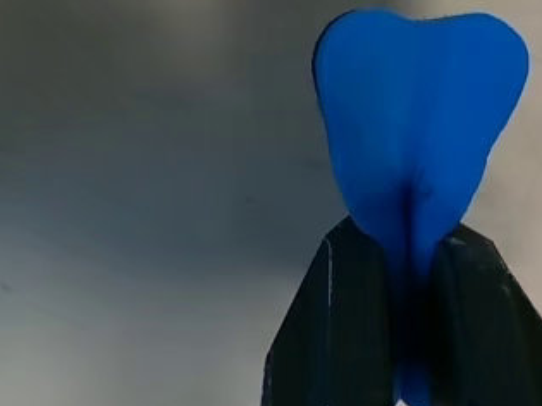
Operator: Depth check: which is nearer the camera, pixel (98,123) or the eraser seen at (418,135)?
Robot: the eraser seen at (418,135)
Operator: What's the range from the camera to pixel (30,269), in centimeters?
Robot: 16.5 centimeters
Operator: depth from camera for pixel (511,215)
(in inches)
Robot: 6.0 inches
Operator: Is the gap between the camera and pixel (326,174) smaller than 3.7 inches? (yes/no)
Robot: no
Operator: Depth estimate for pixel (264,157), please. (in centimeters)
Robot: 15.5 centimeters
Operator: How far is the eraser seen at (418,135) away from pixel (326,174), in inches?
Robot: 2.0 inches
